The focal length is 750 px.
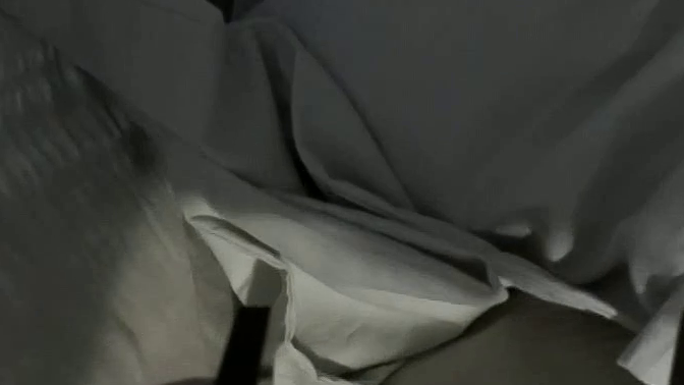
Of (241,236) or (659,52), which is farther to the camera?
(241,236)

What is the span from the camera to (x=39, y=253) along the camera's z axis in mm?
262

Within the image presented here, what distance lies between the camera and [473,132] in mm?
298

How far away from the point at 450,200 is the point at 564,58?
69mm

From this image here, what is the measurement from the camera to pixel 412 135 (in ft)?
1.000

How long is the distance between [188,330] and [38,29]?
0.143 m

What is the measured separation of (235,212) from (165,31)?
82mm

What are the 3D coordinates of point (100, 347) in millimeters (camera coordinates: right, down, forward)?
(-88, 57, 268)

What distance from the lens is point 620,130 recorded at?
0.280 meters

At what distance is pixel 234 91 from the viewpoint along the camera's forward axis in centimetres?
31.4

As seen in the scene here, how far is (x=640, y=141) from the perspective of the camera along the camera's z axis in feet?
0.907

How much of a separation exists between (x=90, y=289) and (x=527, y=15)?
0.642 feet

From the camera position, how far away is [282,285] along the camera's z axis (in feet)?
1.165

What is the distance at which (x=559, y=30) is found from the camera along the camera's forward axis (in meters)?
0.285

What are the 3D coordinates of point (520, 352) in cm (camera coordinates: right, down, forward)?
(7.7, 7.0, 32.1)

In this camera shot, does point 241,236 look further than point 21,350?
Yes

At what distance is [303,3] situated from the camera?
1.053 feet

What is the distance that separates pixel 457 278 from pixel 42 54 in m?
0.200

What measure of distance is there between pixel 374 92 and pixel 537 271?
98 millimetres

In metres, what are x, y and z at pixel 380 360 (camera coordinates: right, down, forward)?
(0.018, 0.080, 0.350)
